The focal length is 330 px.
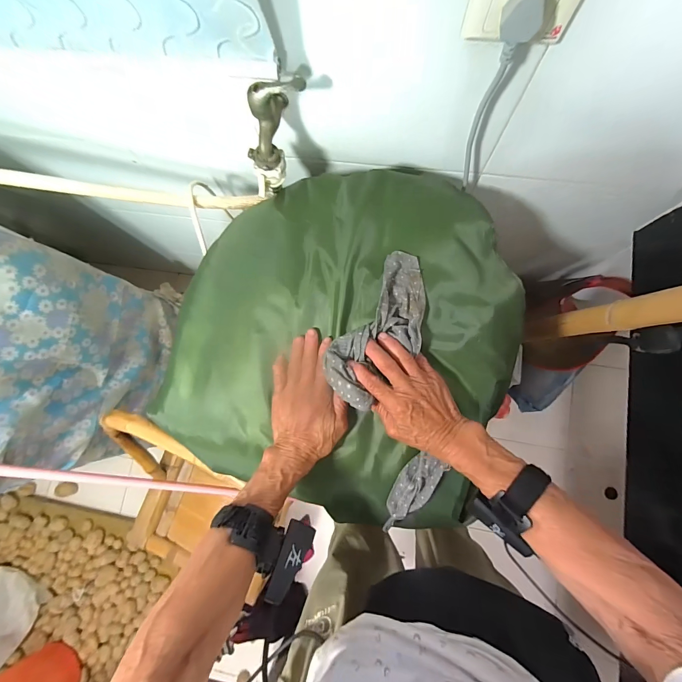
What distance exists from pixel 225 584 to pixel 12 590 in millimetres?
1382

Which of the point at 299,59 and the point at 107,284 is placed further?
the point at 107,284

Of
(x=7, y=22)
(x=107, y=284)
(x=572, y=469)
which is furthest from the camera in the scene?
(x=572, y=469)

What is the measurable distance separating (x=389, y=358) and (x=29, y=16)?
490 mm

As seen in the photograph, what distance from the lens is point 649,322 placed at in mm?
433

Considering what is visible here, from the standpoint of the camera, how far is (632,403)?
539 mm

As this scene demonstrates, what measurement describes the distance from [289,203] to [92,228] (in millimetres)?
1369

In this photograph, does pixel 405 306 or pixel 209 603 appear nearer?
pixel 209 603

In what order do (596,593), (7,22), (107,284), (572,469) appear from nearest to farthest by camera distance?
(596,593)
(7,22)
(107,284)
(572,469)

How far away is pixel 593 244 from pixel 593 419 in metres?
0.749

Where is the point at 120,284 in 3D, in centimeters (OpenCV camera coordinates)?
(-53.9, -13.8, 81.3)

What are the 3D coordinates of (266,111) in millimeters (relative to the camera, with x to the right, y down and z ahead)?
(-86, -266, 384)

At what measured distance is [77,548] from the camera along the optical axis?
3.666 feet

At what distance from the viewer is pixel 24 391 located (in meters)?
0.644

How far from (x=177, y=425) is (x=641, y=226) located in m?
0.814

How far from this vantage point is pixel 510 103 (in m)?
0.379

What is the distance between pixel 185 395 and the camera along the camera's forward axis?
0.465m

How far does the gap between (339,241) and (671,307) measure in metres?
0.409

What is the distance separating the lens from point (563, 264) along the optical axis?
2.430ft

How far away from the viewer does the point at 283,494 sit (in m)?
0.347

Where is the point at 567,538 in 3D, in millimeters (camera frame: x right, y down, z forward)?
(188, 164, 276)

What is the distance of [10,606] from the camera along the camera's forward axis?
1.062m

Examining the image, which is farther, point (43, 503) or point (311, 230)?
point (43, 503)
